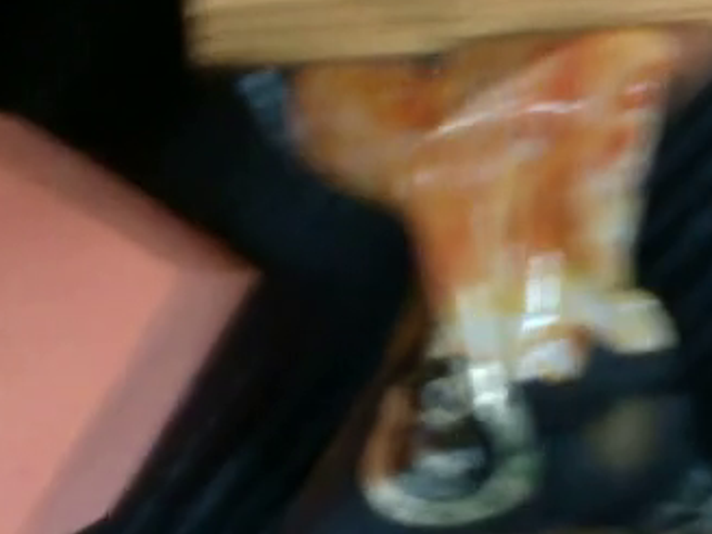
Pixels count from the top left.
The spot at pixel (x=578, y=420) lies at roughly 126 mm from the camera.
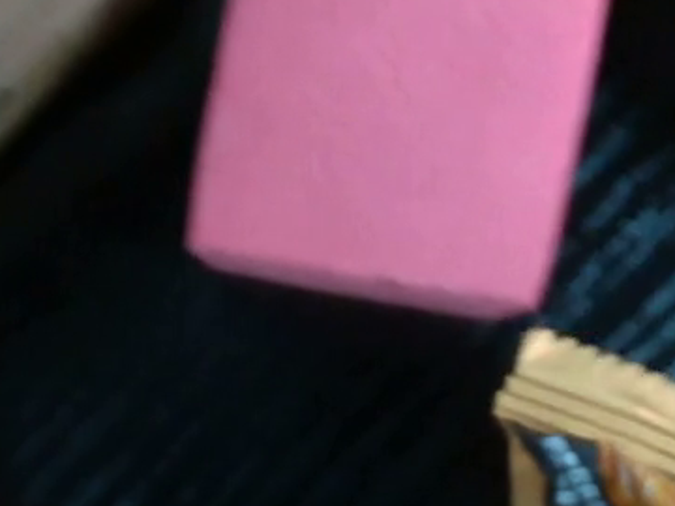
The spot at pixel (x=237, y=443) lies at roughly 145 mm from the camera.
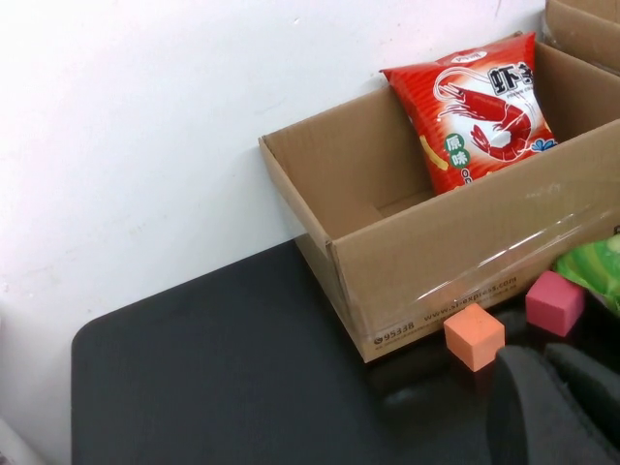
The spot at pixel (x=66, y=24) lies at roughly 521 mm from the camera.
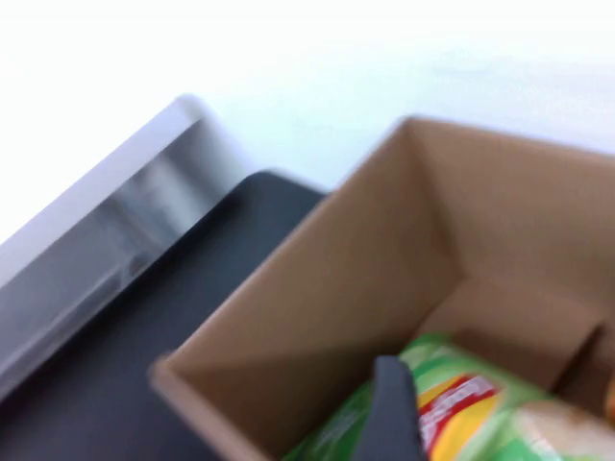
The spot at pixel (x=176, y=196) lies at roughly 735 mm from the camera.
